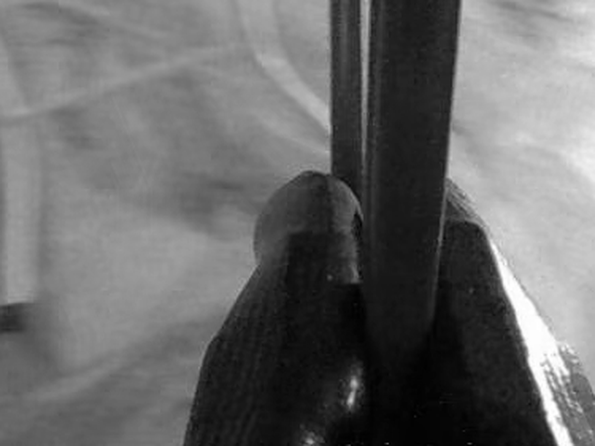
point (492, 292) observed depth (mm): 62
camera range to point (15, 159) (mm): 921
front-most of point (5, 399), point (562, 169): point (5, 399)
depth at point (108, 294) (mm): 837
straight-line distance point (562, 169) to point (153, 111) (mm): 626
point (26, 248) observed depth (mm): 860
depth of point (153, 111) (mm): 972
